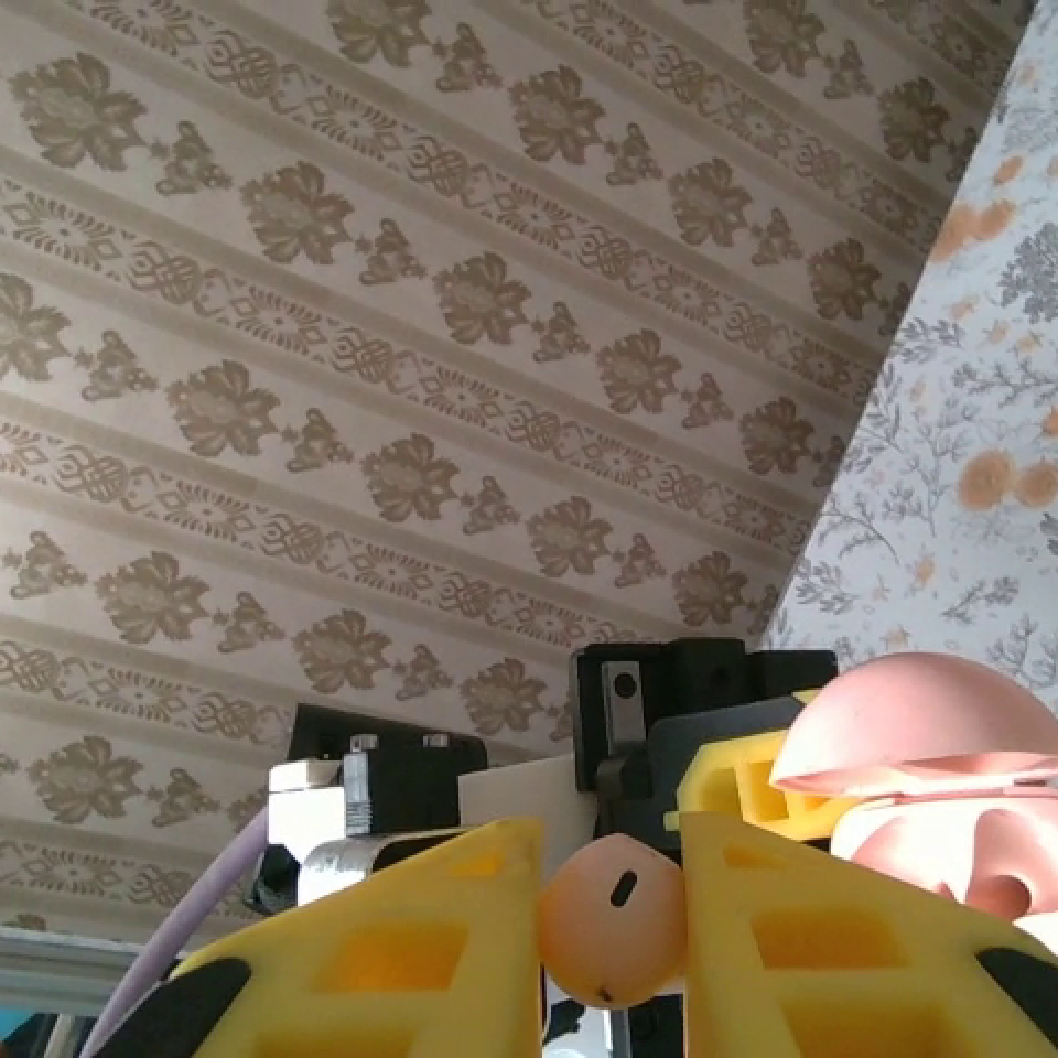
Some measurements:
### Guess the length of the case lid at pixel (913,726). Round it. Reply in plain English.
around 4 centimetres

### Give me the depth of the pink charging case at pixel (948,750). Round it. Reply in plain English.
I'd say 11 centimetres.

